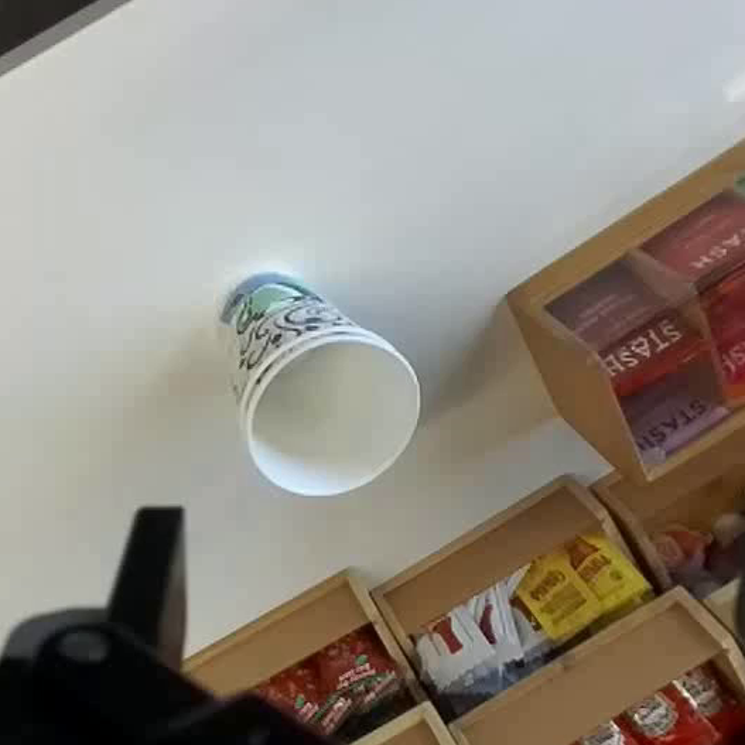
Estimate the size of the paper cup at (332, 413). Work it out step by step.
Physical size ≈ 10.8 cm
Edges: (223, 340), (396, 456)
Size in the image = √((396 - 223)² + (456 - 340)²) = 208 px
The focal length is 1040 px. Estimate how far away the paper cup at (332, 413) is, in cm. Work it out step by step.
Depth = focal length · physical size / size in the image = 1040 · 10.8 / 208 = 54.0 cm
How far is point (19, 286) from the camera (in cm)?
54.8
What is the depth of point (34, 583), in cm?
64.7
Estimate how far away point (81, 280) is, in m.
0.556
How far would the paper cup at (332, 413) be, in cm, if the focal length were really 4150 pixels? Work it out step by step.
Depth = focal length · physical size / size in the image = 4150 · 10.8 / 208 = 215.5 cm
